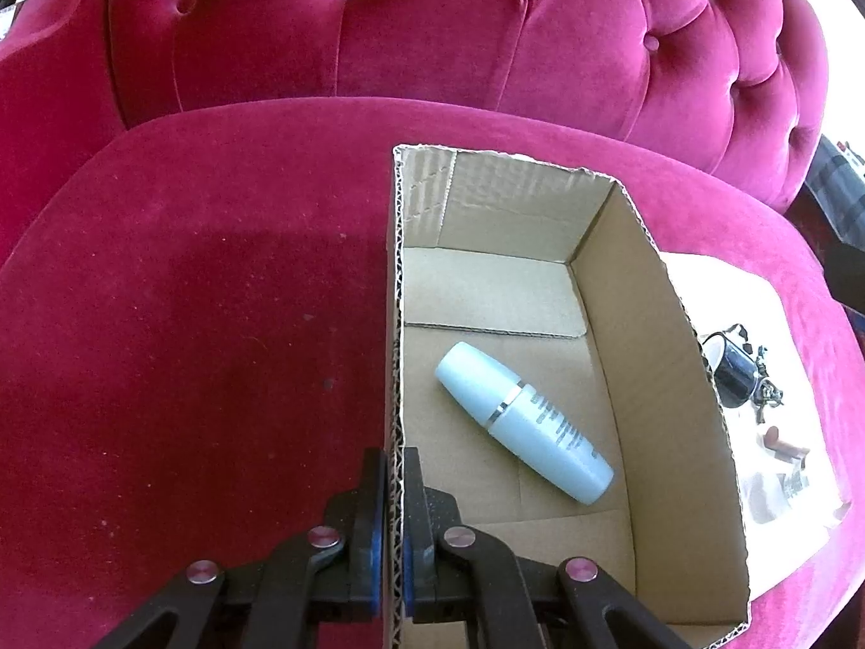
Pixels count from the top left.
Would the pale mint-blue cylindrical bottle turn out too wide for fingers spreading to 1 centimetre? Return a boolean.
true
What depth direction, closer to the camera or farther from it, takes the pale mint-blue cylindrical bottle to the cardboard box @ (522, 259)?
farther
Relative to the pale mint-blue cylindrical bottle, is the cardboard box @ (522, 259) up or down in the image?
up
